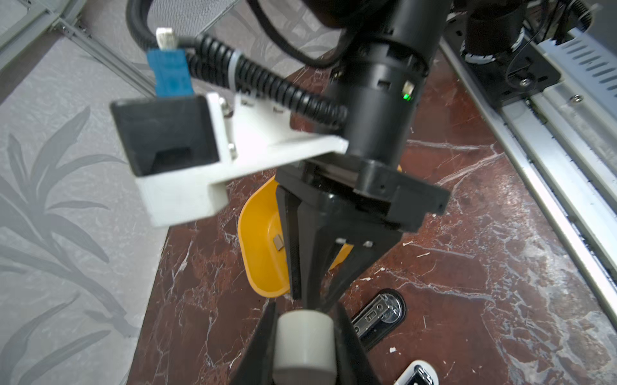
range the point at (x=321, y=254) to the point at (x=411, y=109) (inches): 3
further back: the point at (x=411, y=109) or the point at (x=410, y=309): point at (x=410, y=309)
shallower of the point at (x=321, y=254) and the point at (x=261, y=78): point at (x=261, y=78)
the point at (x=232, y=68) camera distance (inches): 3
